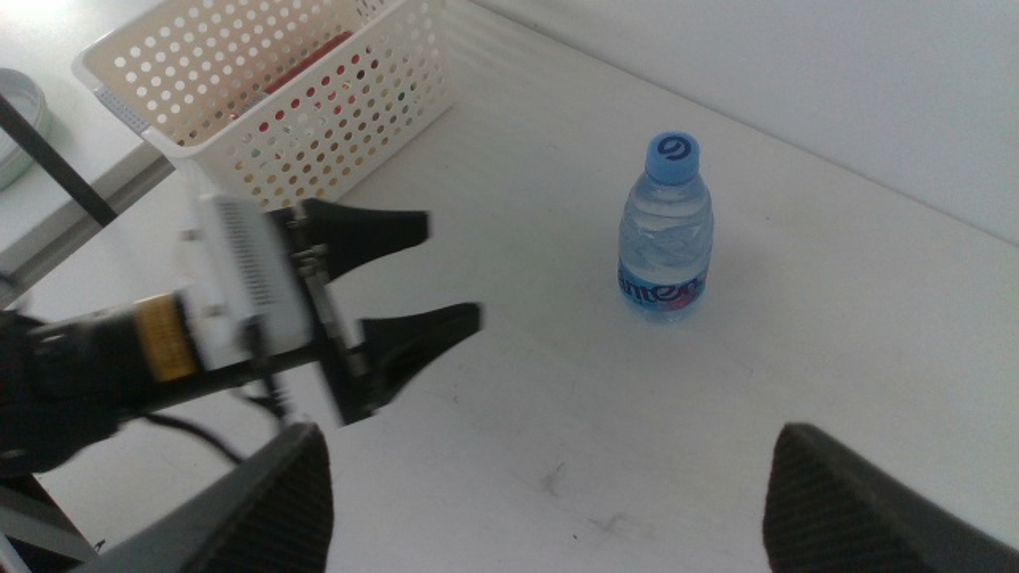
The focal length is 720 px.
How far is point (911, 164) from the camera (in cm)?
58.1
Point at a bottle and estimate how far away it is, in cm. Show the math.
Pixel: (666, 225)
Opposite edges: (620, 225), (712, 228)
Span in the image = sqrt((712 - 620)^2 + (228 - 225)^2) = 92 px
True span ≈ 6.1 cm
Distance from the camera = focal length * true span / span in the image = 720 * 6.1 / 92 = 47.7 cm
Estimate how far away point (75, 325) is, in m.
0.324
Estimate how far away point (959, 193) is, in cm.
57.0
